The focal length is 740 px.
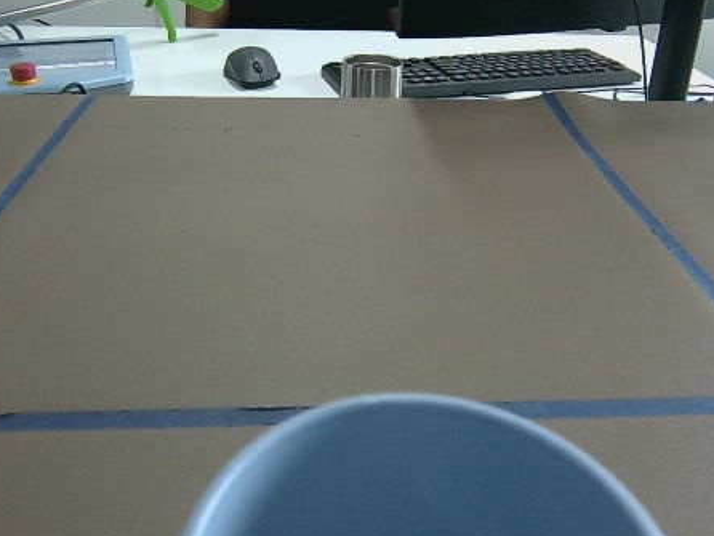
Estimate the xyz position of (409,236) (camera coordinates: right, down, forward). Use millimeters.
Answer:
(31, -19, 434)

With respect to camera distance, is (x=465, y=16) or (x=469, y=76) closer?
(x=465, y=16)

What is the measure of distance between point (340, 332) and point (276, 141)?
0.813 ft

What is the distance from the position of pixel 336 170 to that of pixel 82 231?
0.570ft

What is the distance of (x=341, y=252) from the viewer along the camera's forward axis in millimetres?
415

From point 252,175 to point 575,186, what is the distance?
0.725 ft

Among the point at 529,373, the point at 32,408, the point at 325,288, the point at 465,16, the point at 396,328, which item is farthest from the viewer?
the point at 465,16

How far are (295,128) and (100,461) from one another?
35.7 cm

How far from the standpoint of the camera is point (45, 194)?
0.466 metres

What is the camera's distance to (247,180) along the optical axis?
0.494 metres

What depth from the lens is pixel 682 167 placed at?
0.537m

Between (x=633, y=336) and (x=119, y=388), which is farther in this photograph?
(x=633, y=336)

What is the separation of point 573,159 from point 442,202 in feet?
0.440

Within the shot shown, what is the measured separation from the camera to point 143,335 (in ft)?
1.126

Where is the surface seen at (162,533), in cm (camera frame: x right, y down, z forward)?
(-6.4, 8.7, 25.0)

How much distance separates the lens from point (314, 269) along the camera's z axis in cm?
39.7

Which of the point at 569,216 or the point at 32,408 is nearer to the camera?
the point at 32,408

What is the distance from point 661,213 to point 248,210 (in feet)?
0.859

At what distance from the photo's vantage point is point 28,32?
1096mm

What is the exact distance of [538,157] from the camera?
543 mm

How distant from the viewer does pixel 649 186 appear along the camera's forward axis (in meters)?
0.506

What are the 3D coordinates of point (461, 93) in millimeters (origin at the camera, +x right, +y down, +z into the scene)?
(142, -236, 988)

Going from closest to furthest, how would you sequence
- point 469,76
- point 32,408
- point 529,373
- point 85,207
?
point 32,408, point 529,373, point 85,207, point 469,76
